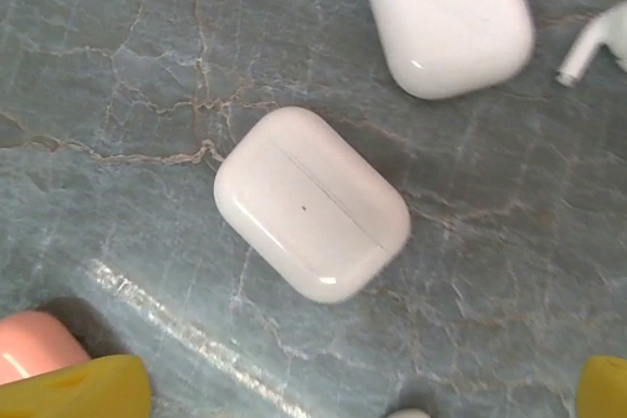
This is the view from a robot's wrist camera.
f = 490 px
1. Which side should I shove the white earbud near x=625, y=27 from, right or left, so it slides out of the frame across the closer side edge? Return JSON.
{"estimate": "left"}
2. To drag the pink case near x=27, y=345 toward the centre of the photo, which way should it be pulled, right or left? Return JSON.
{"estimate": "right"}
